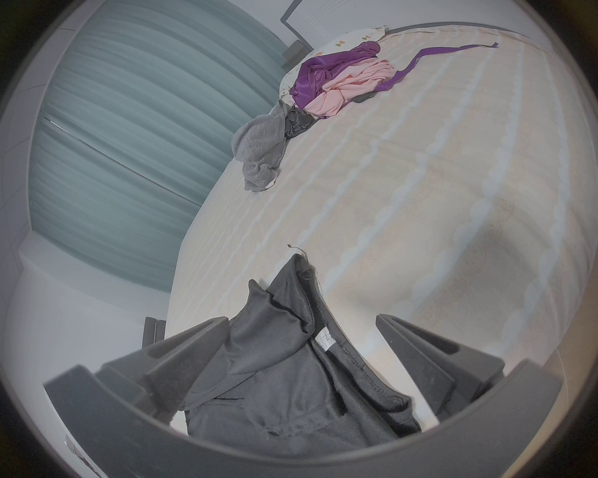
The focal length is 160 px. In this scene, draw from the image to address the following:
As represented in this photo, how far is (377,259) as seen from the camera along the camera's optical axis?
5.80 inches

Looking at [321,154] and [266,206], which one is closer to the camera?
[321,154]

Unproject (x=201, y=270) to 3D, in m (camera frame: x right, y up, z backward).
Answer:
(-0.347, -0.111, -0.518)

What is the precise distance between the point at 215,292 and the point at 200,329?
35.1 centimetres

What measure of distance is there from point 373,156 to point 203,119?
1.529m

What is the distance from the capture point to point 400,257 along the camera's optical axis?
0.132 meters

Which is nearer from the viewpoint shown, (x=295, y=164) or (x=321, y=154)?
(x=321, y=154)

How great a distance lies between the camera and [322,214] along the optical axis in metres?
0.221

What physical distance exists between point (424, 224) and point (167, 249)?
7.444ft

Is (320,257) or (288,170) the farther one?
(288,170)

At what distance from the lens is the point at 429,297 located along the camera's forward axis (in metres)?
0.103

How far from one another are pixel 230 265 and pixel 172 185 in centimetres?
150.2

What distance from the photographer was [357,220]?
0.589 ft

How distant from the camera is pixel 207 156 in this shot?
1.255m

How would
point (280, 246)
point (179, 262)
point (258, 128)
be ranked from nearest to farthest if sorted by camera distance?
1. point (280, 246)
2. point (258, 128)
3. point (179, 262)

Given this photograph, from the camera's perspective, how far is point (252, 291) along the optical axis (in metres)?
0.234

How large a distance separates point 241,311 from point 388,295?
225mm

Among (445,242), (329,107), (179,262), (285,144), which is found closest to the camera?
(445,242)

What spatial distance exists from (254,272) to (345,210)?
188 mm

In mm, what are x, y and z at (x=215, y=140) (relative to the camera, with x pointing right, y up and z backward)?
(-735, 877, -1191)

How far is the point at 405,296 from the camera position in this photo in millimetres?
117

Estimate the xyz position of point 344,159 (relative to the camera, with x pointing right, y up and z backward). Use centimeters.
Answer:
(7.2, 12.5, -23.3)

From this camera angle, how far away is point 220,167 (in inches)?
53.65
